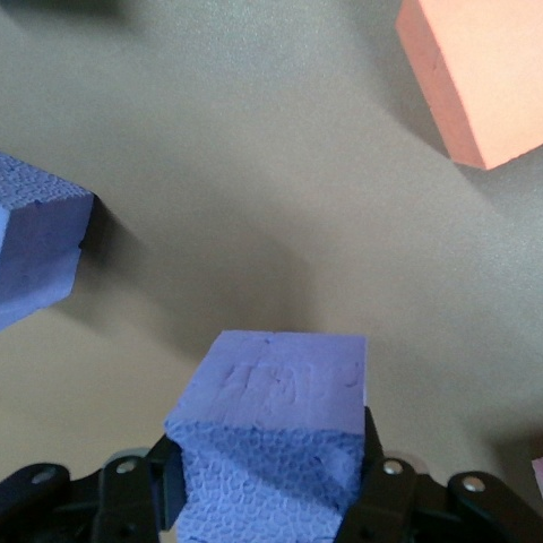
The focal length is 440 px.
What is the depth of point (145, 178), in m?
0.212
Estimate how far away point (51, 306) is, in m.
0.241
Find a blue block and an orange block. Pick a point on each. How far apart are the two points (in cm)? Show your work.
Blue block: at (13, 220), depth ≈ 16.7 cm
Orange block: at (513, 72), depth ≈ 12.9 cm
Gap across the image ≈ 17.8 cm
Depth gap = 16.7 - 12.9 = 3.8 cm
Total distance = sqrt(gap across the image^2 + depth gap^2) = sqrt(17.8^2 + 3.8^2) = 18.2 cm
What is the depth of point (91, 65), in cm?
20.0
